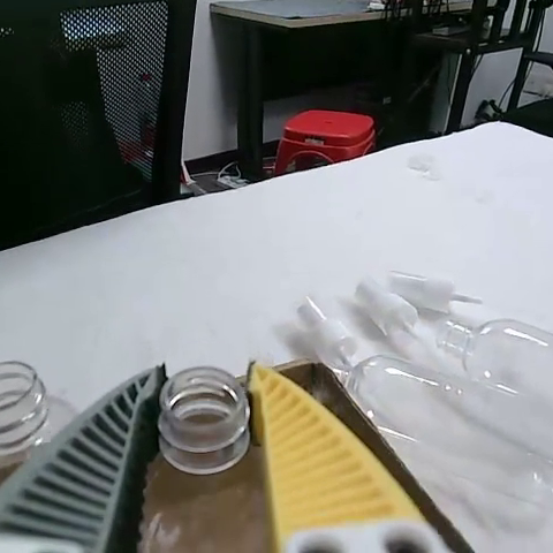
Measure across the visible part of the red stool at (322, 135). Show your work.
Real span ≈ 32.5 cm
Edge pixels: (279, 145), (373, 125)
Span in pixels = √((373 - 279)² + (145 - 125)²) = 96 px
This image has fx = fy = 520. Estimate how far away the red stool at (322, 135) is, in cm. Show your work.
Depth = focal length × real span / span in pixels = 520 × 32.5 / 96 = 176.0 cm
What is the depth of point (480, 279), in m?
0.405
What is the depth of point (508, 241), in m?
0.456
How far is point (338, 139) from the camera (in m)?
1.718
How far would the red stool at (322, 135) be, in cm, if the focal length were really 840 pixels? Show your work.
Depth = focal length × real span / span in pixels = 840 × 32.5 / 96 = 284.4 cm
